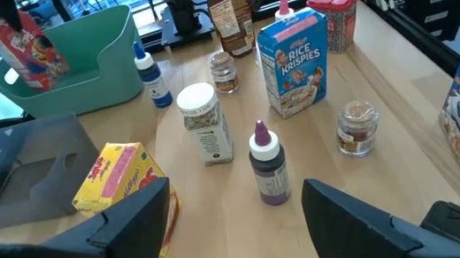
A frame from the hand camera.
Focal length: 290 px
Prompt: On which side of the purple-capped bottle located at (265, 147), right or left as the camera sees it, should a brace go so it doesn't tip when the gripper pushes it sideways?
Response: right

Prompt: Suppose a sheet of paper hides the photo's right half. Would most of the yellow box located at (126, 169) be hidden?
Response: no

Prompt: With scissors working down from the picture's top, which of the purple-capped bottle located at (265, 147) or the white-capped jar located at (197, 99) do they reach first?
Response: the white-capped jar

